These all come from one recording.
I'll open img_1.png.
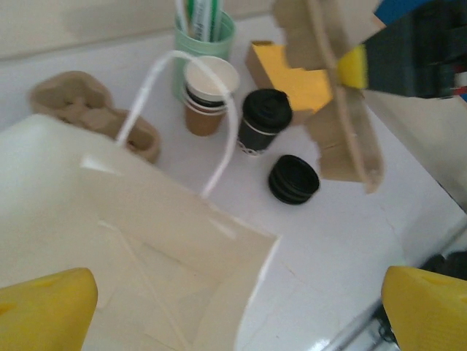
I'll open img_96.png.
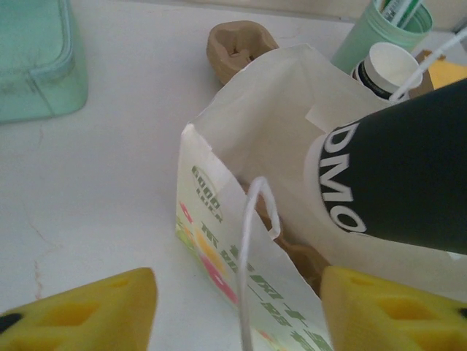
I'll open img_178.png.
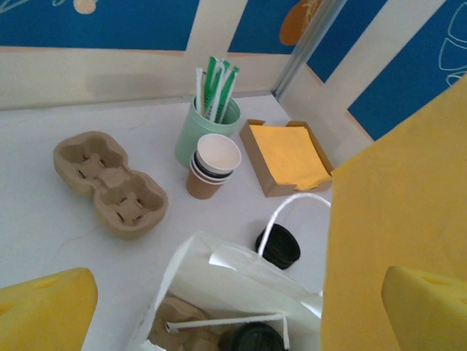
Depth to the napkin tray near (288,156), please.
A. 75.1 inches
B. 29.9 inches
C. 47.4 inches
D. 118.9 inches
B
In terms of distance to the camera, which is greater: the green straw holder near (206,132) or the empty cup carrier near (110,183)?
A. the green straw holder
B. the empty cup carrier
A
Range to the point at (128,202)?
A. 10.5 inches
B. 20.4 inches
B
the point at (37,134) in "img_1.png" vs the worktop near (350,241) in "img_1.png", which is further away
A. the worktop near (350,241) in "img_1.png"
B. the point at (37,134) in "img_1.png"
A
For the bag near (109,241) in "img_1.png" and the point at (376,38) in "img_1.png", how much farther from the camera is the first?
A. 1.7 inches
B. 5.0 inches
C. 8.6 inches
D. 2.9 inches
C
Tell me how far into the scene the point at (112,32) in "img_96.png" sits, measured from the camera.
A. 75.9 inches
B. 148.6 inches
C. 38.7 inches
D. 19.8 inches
D
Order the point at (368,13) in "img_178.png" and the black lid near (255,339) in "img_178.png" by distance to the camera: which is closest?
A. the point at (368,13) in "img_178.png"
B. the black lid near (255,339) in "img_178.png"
B
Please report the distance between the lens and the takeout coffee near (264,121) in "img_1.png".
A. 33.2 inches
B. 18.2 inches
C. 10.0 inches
B
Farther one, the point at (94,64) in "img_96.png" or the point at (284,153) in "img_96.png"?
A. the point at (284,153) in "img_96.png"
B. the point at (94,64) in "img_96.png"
B
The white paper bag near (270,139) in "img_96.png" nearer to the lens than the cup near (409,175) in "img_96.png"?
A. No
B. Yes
A
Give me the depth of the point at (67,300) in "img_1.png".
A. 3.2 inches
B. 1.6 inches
A
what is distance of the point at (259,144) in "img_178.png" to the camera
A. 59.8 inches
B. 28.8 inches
B
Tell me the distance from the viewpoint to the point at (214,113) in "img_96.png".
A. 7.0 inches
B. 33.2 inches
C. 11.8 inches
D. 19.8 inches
A
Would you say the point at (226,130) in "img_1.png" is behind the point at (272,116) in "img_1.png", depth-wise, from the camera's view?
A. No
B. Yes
B
